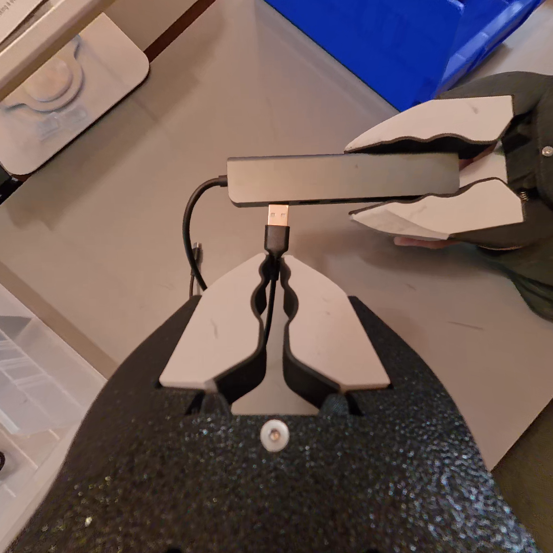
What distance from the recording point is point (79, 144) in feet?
0.959

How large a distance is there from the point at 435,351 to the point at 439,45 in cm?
26.5

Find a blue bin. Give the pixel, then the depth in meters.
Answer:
(389, 45), 0.219 meters

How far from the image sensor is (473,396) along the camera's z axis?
0.722 ft

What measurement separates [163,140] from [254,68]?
0.473ft

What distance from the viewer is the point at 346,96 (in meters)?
0.274

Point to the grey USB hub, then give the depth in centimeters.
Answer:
(327, 179), 13.6 centimeters

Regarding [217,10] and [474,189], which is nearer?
[474,189]

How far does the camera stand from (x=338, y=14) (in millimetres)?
235

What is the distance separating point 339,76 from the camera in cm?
27.8

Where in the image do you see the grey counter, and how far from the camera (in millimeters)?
(125,215), 274 millimeters

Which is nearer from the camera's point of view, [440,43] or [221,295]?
[221,295]

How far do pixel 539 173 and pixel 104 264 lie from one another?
373mm

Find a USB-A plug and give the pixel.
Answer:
(278, 220)

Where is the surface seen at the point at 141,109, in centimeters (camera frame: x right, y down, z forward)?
(-17.0, -21.1, 29.3)

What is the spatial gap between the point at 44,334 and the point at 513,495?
18.67 inches

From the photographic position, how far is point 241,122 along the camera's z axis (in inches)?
11.02

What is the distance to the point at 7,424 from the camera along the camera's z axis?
0.150m

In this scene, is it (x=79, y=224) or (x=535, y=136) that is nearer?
(x=535, y=136)

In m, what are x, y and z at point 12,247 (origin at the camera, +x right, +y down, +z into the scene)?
(-0.317, -0.035, 0.278)

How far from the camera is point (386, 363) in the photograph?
68 millimetres
